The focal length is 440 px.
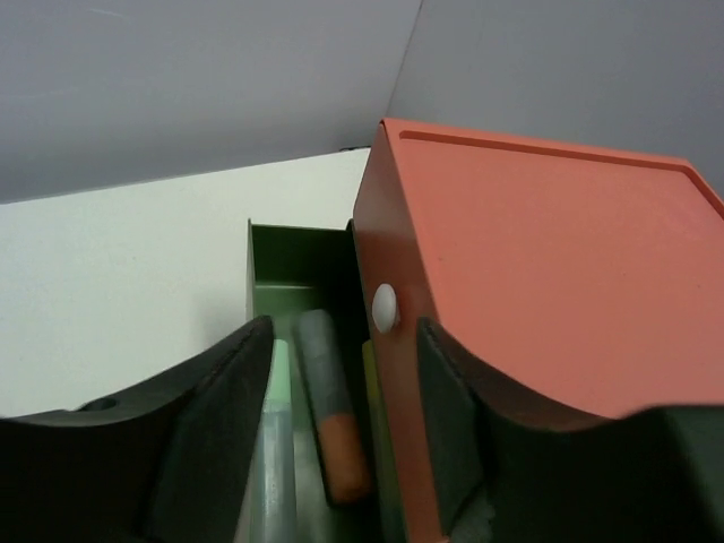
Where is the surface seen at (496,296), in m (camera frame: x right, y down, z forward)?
(0.051, 0.007, 0.168)

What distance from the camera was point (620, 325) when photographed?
0.175 metres

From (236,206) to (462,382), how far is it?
1.351 ft

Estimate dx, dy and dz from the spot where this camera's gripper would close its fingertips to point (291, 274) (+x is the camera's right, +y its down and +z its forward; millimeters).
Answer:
(-42, -19, 155)

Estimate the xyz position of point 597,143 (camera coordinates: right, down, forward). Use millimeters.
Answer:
(201, -115, 375)

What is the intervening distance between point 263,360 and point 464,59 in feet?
1.472

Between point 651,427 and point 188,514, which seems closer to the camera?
point 651,427

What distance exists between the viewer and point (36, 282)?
14.08 inches

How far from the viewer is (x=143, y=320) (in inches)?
14.21

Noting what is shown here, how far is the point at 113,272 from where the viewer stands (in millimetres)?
380

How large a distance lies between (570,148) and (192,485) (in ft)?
0.809

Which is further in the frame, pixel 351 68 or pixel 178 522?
pixel 351 68

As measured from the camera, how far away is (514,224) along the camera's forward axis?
0.198 metres

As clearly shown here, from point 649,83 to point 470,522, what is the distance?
37.0 centimetres

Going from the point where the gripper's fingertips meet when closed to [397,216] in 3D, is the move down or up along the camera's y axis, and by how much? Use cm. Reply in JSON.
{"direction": "up", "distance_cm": 4.4}

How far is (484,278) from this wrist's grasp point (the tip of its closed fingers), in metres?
0.061

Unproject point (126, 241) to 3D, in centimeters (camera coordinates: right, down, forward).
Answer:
(-21.6, -3.4, 40.2)

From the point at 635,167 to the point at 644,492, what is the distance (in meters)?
0.270

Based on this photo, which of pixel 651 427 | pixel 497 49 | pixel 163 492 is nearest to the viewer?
pixel 651 427

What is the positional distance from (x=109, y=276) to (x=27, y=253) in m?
0.069

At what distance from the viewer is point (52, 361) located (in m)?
0.324

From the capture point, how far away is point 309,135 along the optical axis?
577 millimetres

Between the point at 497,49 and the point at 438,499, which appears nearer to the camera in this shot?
the point at 438,499

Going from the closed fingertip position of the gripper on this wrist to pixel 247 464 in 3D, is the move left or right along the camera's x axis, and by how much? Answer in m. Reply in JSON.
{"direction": "left", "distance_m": 0.025}

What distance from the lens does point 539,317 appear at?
16.7cm

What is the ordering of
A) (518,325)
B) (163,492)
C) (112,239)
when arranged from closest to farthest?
1. (163,492)
2. (518,325)
3. (112,239)

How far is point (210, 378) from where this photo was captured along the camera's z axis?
92 mm
